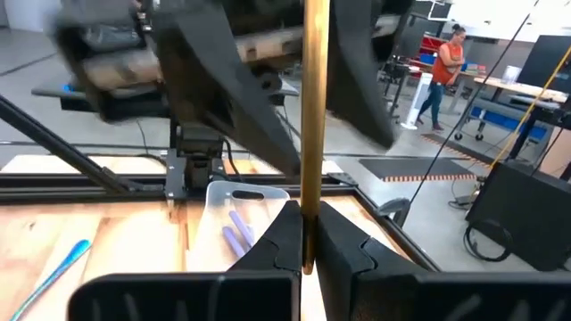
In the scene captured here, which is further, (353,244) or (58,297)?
(58,297)

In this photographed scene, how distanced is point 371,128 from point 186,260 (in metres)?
0.400

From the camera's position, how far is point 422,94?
14.694ft

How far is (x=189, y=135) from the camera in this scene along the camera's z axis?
20.39 inches

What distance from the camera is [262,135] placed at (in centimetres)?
10.9

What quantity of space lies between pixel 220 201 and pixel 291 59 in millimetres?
414

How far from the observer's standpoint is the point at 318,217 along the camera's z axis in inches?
3.61

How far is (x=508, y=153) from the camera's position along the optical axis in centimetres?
320.3

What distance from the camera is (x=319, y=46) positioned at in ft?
0.261

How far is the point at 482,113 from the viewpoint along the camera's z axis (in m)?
4.430

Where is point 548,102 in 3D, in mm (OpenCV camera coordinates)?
(2410, -546, 2594)

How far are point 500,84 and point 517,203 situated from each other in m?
2.412

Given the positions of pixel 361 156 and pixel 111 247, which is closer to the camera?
pixel 111 247

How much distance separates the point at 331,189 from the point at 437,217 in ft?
6.952

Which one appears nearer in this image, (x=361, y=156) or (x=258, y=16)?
(x=258, y=16)

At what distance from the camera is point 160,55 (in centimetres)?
11.6

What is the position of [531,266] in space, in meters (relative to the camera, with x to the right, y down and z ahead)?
(1.719, 0.719, 1.976)
